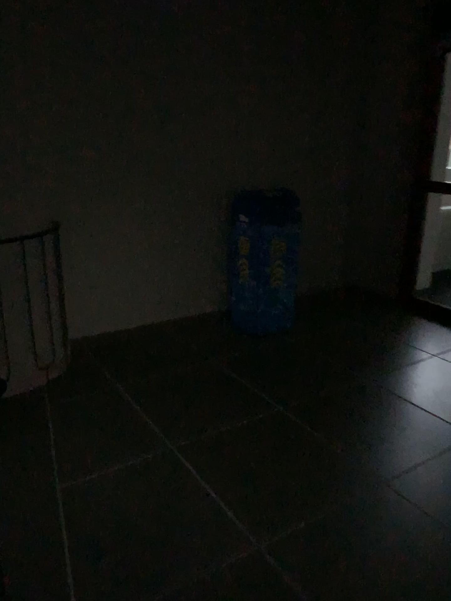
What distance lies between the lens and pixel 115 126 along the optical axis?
3.27 m

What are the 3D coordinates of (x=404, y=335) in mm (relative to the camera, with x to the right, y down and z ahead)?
(1378, 321, 3840)

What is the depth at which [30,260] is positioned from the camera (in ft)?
10.6

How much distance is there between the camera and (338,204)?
450cm

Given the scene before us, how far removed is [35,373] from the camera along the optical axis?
3418mm

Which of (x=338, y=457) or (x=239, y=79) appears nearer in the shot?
(x=338, y=457)

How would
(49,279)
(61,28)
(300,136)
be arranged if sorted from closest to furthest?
(61,28) < (49,279) < (300,136)

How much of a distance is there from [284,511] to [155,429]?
834mm

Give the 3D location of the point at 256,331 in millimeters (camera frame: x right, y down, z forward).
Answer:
(238, 281, 3781)

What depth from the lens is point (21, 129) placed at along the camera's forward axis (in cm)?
298

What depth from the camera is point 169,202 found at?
11.9 ft

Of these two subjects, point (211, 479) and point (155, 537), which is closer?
point (155, 537)

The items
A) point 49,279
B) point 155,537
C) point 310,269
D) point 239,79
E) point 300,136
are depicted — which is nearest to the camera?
point 155,537

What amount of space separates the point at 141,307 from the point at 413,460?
2167 millimetres

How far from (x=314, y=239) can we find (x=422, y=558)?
9.84ft

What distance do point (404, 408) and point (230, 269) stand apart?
5.60 ft

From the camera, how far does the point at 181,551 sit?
1.83 m

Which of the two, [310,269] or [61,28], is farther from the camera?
[310,269]

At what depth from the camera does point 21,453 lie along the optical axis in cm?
238

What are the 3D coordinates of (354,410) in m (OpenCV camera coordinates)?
(0.72, 0.65, 2.78)

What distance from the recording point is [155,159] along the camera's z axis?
3479mm

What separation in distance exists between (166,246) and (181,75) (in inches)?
46.8

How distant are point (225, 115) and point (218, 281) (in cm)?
127
